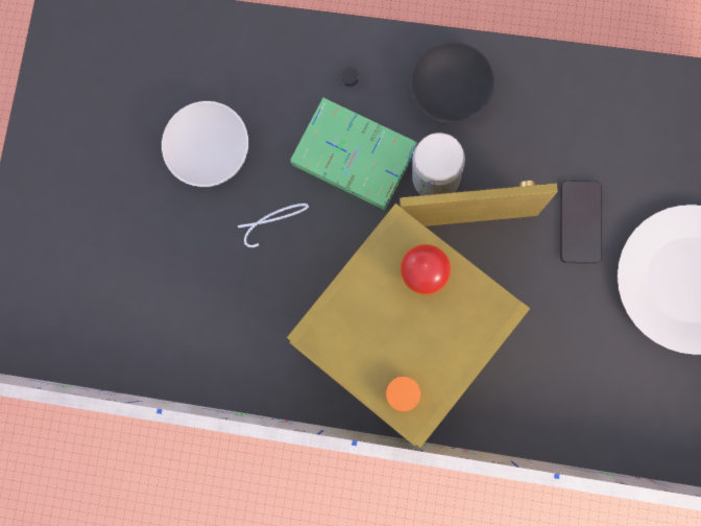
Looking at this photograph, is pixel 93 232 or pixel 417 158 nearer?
pixel 417 158

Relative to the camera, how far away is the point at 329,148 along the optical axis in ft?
4.78

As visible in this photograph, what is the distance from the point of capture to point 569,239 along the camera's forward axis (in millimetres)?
1430

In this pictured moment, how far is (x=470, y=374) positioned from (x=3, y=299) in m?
0.89

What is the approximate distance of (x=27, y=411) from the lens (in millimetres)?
2090

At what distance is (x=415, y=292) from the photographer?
4.061 ft

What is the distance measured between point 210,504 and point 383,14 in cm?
137.2

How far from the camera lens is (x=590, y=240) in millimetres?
1427

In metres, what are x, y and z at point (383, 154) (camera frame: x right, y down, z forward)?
(0.060, -0.197, 1.448)

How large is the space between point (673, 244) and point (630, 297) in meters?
0.13

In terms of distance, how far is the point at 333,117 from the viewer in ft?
4.80

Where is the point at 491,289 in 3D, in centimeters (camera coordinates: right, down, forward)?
(22.0, 4.1, 122.9)

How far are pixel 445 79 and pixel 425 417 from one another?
64.8cm

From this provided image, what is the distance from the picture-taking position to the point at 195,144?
1510 millimetres

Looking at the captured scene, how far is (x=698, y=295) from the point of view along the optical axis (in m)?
1.40

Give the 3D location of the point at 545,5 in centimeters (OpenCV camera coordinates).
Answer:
(52.4, -69.3, 212.4)

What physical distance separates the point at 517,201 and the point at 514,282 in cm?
19.4

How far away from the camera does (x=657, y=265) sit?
141.6 cm

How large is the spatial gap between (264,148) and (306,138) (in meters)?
0.09
